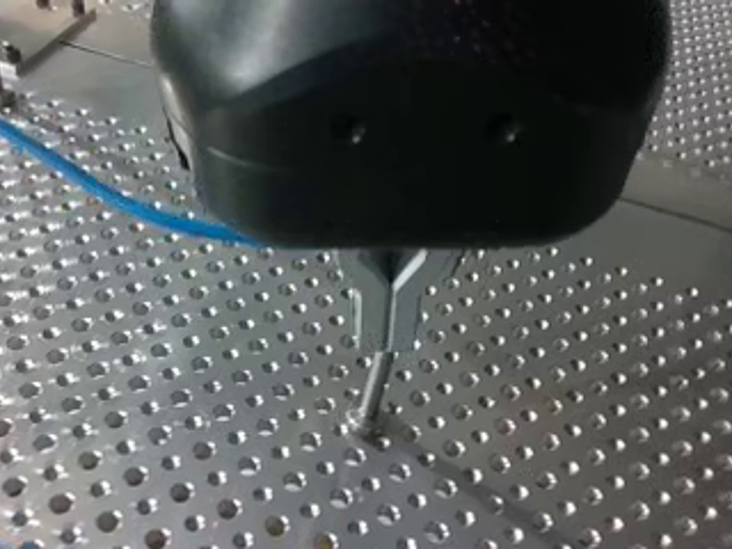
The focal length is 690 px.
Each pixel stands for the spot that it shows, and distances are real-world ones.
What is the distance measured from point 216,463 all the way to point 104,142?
0.228m

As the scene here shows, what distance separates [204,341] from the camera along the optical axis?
322 millimetres

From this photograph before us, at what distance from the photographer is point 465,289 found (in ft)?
1.229

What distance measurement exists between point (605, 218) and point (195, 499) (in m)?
0.298

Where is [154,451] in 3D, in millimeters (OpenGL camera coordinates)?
(-86, -73, -279)

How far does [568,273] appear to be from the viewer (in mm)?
397

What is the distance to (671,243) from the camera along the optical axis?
0.430 m

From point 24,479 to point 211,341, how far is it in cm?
9.7

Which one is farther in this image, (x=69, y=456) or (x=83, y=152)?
(x=83, y=152)

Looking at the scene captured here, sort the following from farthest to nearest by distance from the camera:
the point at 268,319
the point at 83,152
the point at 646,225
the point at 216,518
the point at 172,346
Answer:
the point at 646,225 > the point at 83,152 > the point at 268,319 > the point at 172,346 > the point at 216,518

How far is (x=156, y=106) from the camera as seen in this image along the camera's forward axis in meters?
0.449

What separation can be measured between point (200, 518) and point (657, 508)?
19.0cm

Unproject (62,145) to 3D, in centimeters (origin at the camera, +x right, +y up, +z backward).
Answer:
(-18.0, 7.7, -40.8)

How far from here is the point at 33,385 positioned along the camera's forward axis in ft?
0.961

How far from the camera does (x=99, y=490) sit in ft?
0.876

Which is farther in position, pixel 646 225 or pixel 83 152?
pixel 646 225

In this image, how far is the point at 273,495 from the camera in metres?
0.274
